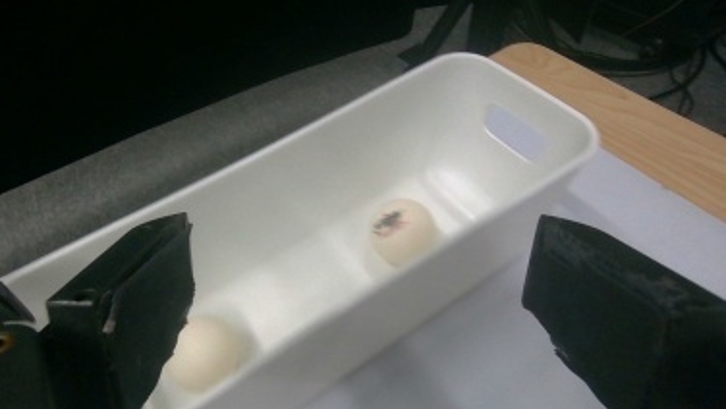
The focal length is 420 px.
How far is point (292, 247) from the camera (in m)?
0.278
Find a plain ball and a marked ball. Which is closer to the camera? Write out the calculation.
Plain ball: at (205, 354), depth ≈ 21.7 cm
Marked ball: at (402, 232), depth ≈ 24.1 cm
Comparison: 21.7 < 24.1
Answer: plain ball
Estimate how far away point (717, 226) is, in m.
0.261
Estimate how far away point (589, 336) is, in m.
0.074
